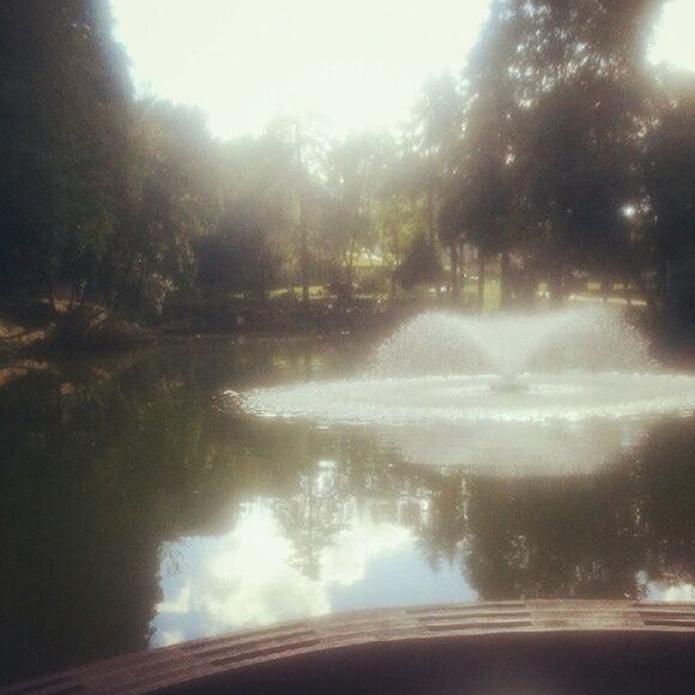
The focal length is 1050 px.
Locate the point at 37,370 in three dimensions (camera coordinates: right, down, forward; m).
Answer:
(-9.80, 0.74, 33.35)

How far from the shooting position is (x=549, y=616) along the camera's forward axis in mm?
5737

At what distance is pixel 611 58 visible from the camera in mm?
39739

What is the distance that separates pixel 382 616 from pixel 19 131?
99.3ft

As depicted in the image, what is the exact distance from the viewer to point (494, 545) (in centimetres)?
959

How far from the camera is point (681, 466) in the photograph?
13581 millimetres

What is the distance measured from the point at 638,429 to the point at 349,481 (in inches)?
238

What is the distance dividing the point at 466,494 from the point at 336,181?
5925cm

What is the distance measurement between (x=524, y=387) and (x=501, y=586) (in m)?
16.4

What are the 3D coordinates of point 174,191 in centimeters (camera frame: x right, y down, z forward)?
(-775, -700, 4714)

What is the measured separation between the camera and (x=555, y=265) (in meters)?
43.1

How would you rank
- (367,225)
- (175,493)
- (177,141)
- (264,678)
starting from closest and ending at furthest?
(264,678) < (175,493) < (177,141) < (367,225)

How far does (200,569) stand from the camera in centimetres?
925

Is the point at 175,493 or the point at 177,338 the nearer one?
the point at 175,493

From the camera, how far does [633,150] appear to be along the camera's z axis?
4001 cm

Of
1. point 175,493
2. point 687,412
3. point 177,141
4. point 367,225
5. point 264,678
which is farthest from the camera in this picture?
point 367,225

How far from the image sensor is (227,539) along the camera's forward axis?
10459mm

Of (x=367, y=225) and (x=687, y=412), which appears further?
(x=367, y=225)

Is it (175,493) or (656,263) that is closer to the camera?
(175,493)

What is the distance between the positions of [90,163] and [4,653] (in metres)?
31.5

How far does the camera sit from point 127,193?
40.0 metres

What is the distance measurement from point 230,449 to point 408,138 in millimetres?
47474

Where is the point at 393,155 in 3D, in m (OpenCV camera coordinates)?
(2.81, -11.73, 64.17)
